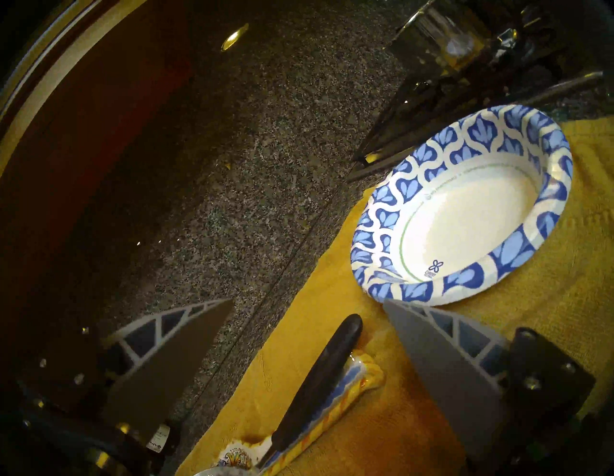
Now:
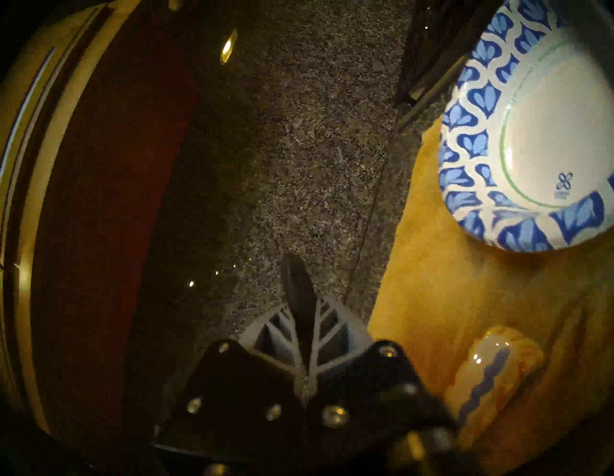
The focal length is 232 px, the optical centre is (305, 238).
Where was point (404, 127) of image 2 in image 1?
[352, 181]
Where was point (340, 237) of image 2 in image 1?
[271, 253]
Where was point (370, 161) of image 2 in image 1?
[317, 197]
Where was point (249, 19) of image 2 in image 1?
[262, 29]
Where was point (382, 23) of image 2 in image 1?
[373, 82]
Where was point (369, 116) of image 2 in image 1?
[329, 159]
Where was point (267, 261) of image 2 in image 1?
[197, 254]
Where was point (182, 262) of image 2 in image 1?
[115, 230]
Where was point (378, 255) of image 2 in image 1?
[296, 279]
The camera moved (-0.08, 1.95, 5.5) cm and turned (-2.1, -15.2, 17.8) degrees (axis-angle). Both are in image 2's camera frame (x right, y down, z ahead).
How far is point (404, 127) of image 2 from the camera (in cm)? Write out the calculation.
In image 1: (352, 181)
Lens distortion: too large to triangulate
Depth ≈ 44.3 cm
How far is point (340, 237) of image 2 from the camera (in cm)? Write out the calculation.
In image 1: (271, 253)
Lens distortion: small
Corrected for the turn = (271, 253) rotated by (2.1, 15.2, -17.8) degrees = (337, 245)
Parallax in y = 245 - 237 = 8 px, too small to triangulate
Depth ≈ 51.0 cm
